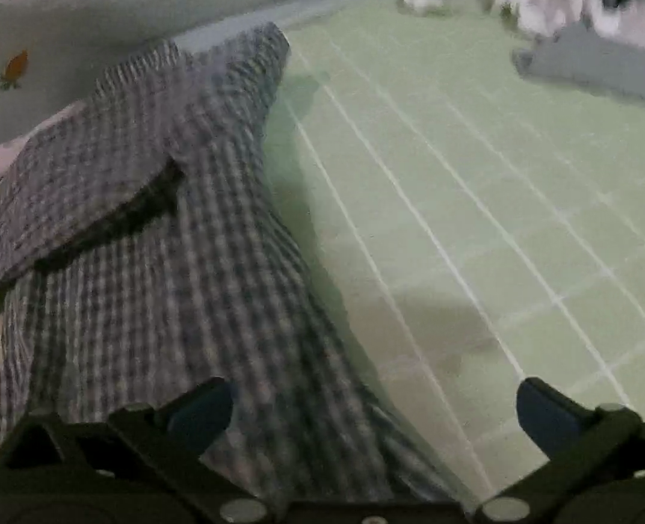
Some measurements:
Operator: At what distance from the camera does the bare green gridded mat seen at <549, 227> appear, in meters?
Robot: 0.231m.
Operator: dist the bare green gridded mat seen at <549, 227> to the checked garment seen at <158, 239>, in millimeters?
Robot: 230mm.
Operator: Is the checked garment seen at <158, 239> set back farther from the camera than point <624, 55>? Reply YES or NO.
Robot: NO.
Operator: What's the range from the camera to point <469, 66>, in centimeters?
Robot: 36.7cm.
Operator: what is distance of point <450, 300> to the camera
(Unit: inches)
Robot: 8.6in.
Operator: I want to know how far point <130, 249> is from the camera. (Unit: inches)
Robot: 10.4in.
